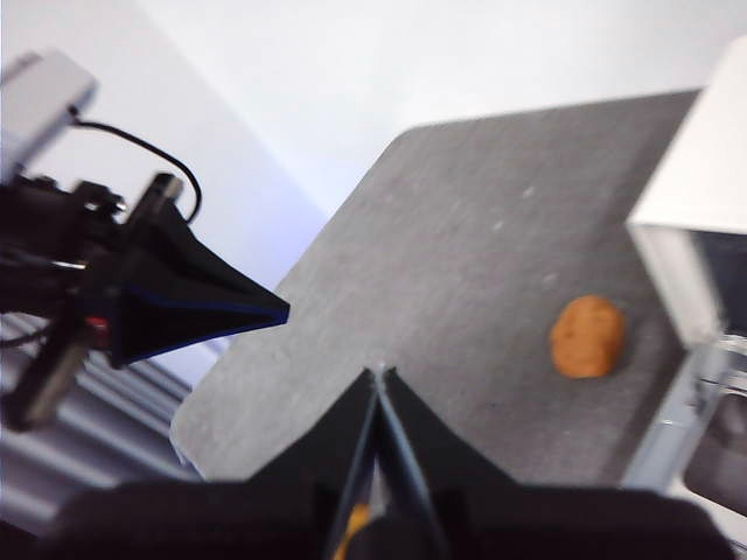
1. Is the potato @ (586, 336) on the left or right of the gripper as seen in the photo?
right
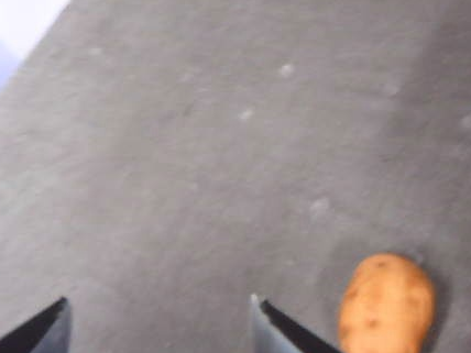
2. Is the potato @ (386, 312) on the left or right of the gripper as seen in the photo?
right
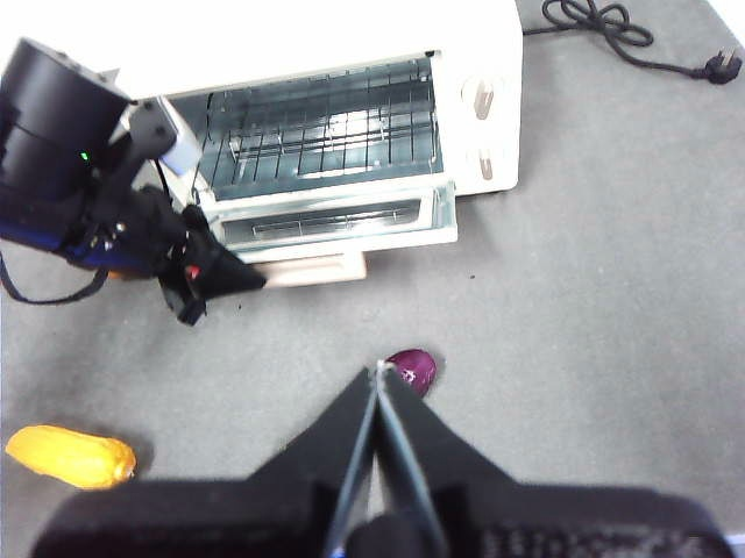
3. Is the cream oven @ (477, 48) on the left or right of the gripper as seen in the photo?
right
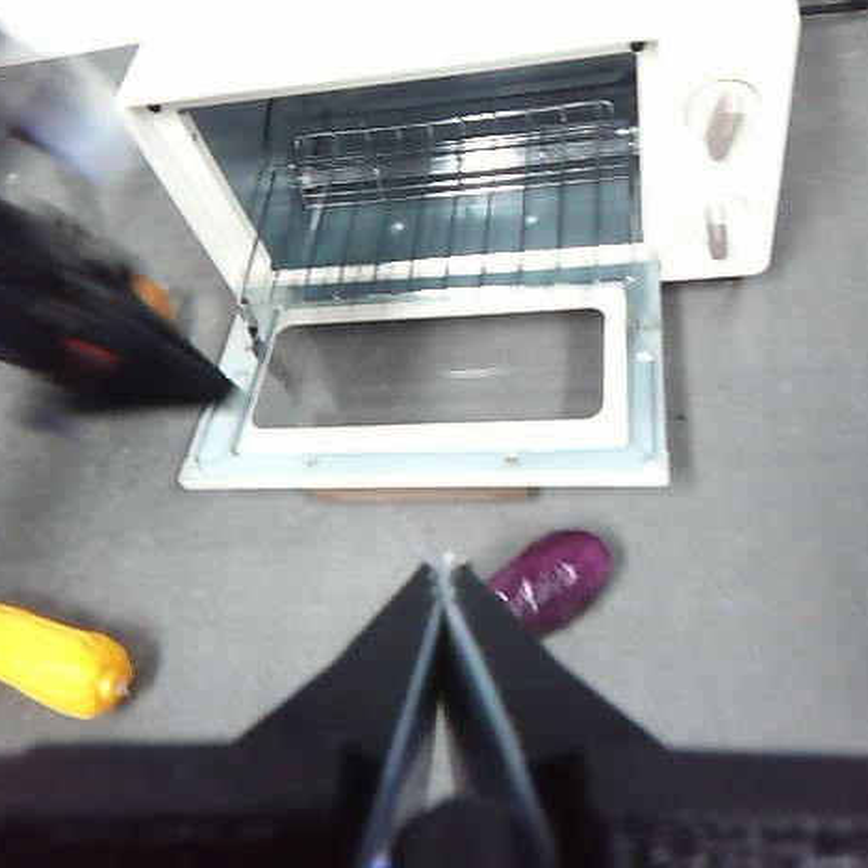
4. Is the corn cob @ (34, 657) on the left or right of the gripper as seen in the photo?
left
